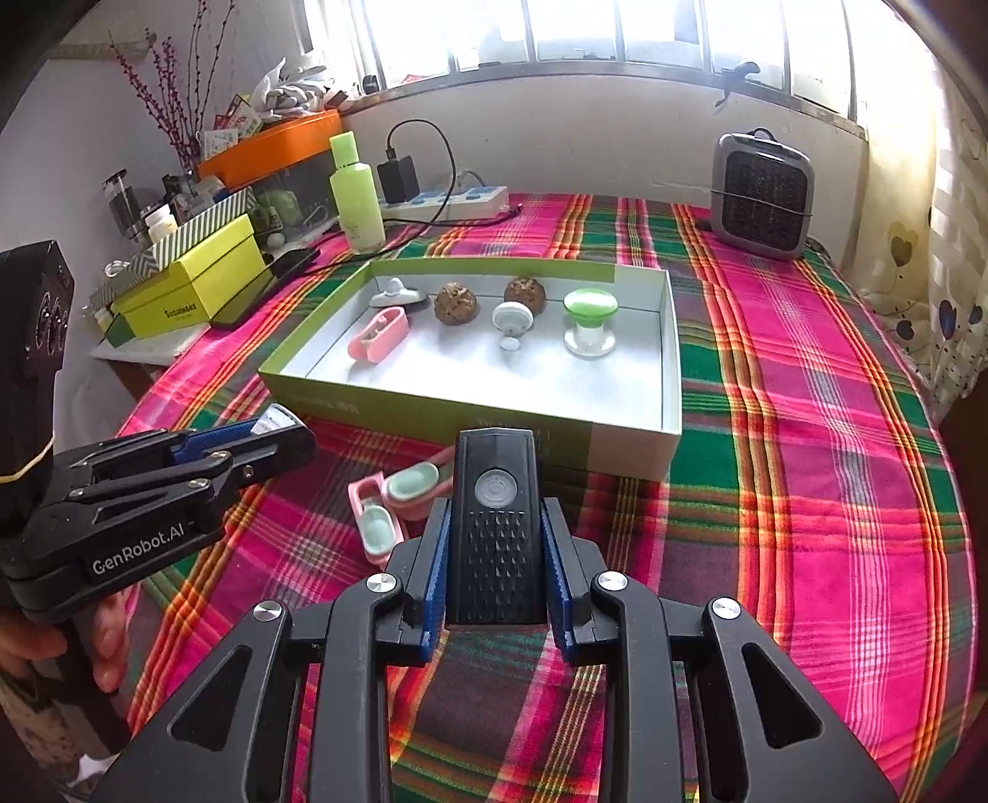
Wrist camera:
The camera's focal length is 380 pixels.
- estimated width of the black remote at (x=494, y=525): 0.026 metres.
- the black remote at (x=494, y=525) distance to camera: 0.106 metres.
